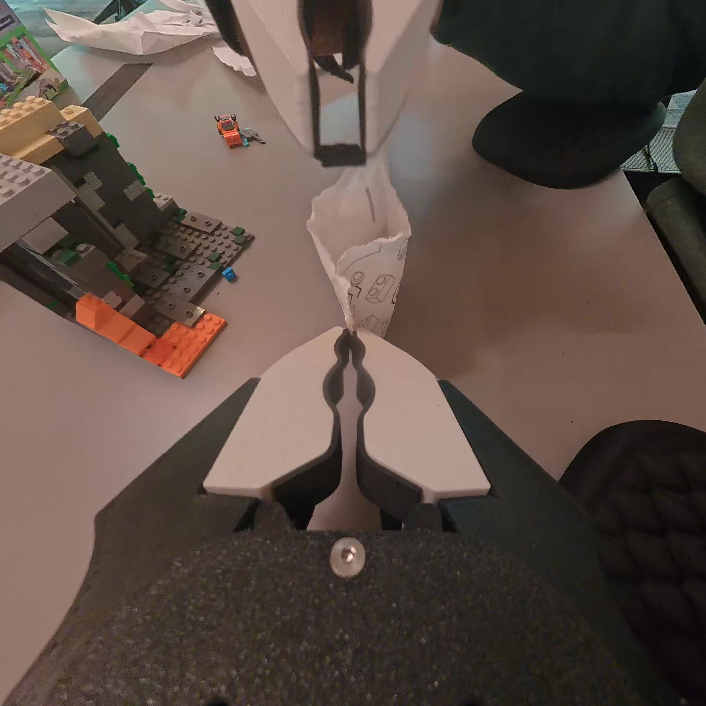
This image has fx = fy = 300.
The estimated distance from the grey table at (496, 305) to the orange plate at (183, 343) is 0.22 meters.
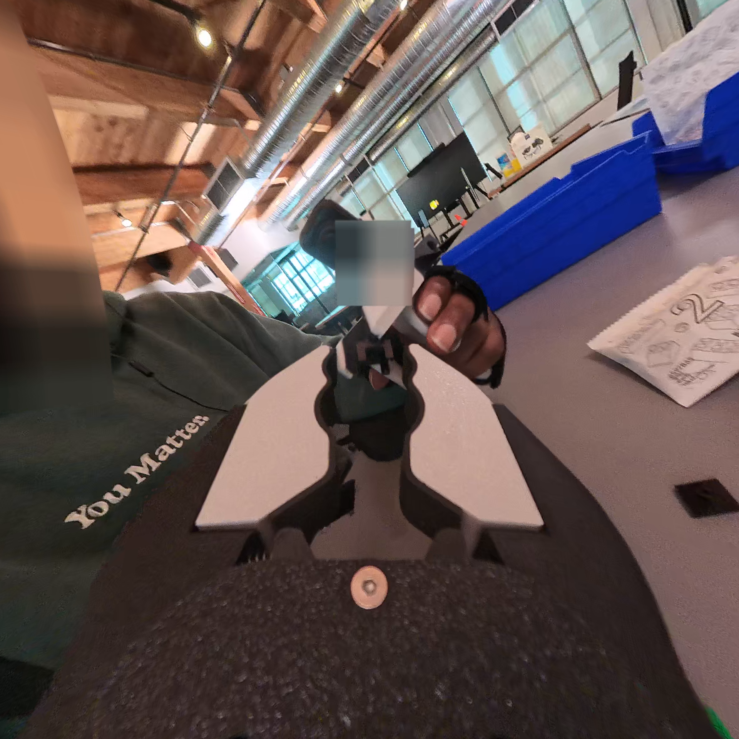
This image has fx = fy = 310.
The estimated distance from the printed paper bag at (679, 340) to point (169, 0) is 3.97 meters.
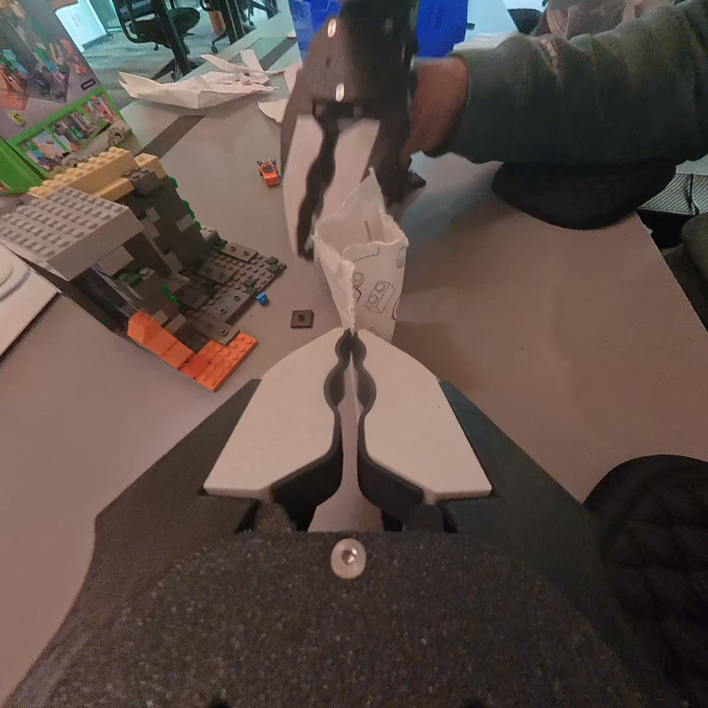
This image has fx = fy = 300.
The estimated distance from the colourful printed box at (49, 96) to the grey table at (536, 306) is 0.61 meters.
